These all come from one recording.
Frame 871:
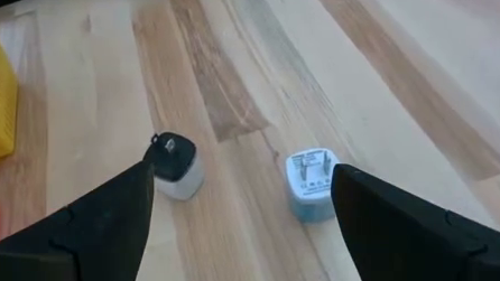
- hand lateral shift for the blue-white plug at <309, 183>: 43 millimetres to the right
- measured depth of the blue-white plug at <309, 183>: 197 millimetres
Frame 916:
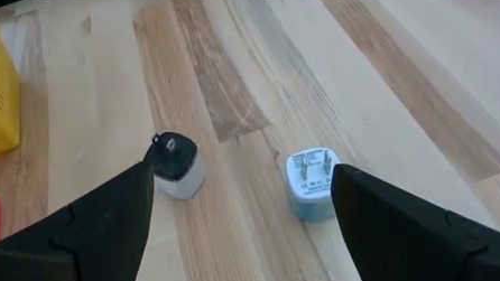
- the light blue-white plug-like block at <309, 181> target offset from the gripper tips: 43 millimetres to the right, 47 millimetres down, 77 millimetres forward
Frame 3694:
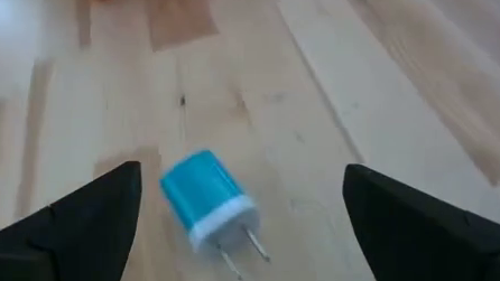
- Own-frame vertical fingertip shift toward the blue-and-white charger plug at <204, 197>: down
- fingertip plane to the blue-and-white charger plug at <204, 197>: 27 millimetres
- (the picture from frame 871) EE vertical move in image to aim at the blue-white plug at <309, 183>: down
